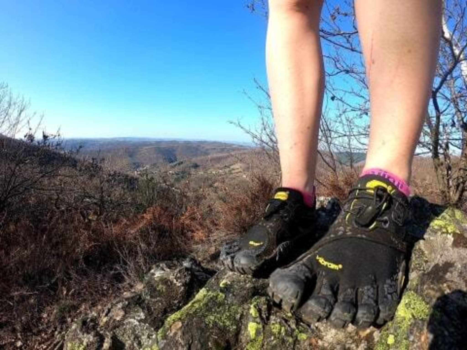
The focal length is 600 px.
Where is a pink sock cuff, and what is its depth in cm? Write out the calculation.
Pixel: (390, 178)
Endpoints: (367, 169), (409, 188)
Size in pixels = √((409 - 367)² + (188 - 169)²) = 46 px
Real size ≈ 7.0 cm
Depth = focal length · real size / size in pixels = 600 · 7.0 / 46 = 91.3 cm
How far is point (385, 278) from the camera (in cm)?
83.8
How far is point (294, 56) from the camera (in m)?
1.02
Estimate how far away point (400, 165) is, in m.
0.90
